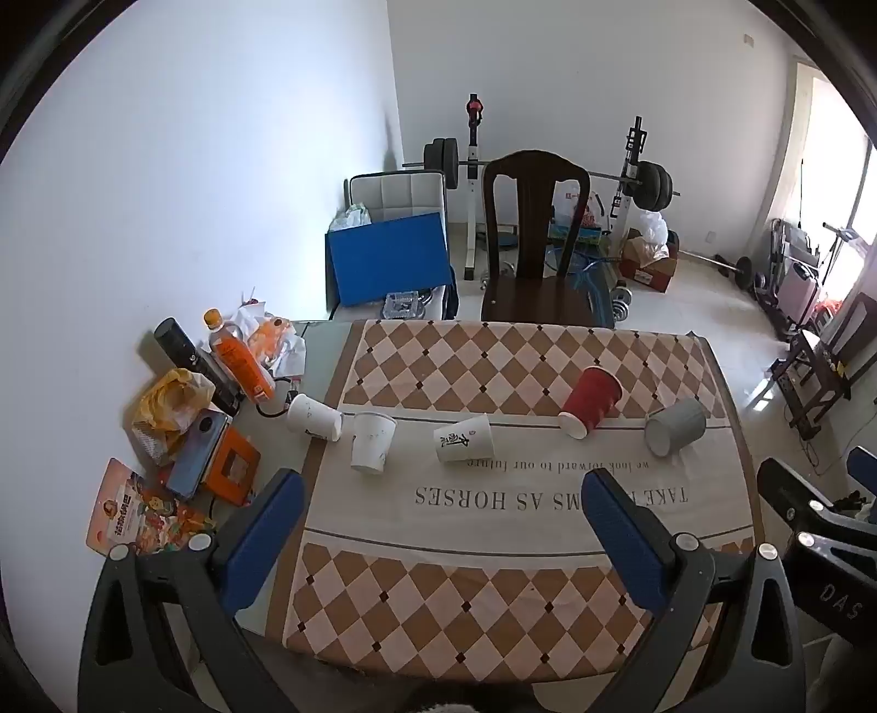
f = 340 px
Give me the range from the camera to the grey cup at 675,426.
18.4 inches
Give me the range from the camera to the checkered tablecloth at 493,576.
16.7 inches
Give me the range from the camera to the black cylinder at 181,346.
18.2 inches
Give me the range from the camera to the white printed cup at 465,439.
20.0 inches
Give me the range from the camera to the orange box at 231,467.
18.7 inches
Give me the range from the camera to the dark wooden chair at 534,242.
49.5 inches
